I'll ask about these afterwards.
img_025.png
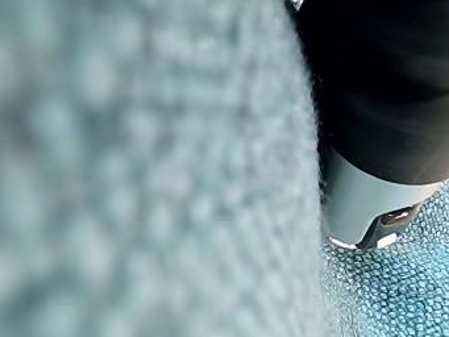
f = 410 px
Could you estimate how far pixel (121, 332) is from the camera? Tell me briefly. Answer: 1.7 in.
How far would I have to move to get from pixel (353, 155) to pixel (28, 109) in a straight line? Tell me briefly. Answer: Estimated: 2.3 in.
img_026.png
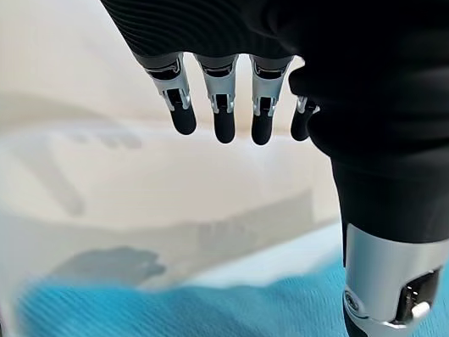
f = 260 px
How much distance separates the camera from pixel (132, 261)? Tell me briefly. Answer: I'd say 10.5 in.
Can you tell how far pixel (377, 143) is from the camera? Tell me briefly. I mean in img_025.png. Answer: Looks like 2.8 in.
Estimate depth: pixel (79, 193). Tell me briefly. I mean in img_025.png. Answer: It's 1.6 in away.
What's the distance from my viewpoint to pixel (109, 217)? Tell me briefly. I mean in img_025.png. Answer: Depth: 1.7 in.
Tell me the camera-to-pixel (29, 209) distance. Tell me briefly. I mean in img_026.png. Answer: I'd estimate 10.0 in.
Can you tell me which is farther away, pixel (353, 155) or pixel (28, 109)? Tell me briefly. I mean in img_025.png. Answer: Pixel (353, 155) is the farther one.
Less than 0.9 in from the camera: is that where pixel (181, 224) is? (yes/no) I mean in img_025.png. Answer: No.
